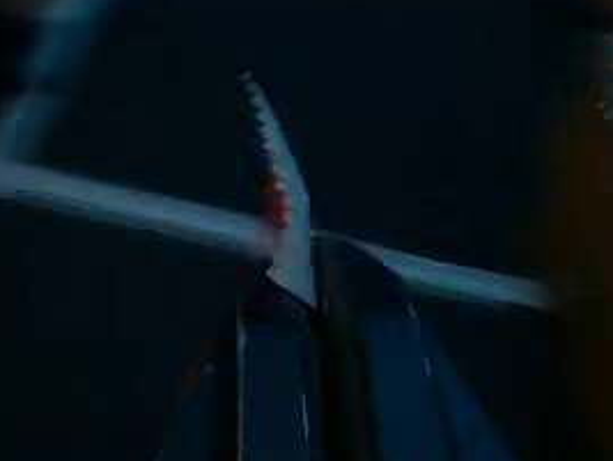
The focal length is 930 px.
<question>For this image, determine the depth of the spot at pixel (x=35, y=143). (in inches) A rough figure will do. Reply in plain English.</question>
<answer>The spot at pixel (x=35, y=143) is at a depth of 42 in.</answer>
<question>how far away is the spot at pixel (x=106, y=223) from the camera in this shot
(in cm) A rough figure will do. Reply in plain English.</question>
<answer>The spot at pixel (x=106, y=223) is at a depth of 101 cm.</answer>
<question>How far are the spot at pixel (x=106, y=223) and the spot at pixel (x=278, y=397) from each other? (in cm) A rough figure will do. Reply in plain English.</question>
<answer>The actual distance between the spot at pixel (x=106, y=223) and the spot at pixel (x=278, y=397) is close to 96 cm.</answer>
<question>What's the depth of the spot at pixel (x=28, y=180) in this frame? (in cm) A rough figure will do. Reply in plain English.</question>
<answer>The spot at pixel (x=28, y=180) lies at roughly 104 cm from the camera.</answer>
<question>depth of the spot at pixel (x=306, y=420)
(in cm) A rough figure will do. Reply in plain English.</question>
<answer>From the viewpoint of this photo, the spot at pixel (x=306, y=420) is 8 cm away.</answer>
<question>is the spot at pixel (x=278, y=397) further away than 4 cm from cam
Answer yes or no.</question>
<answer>yes</answer>
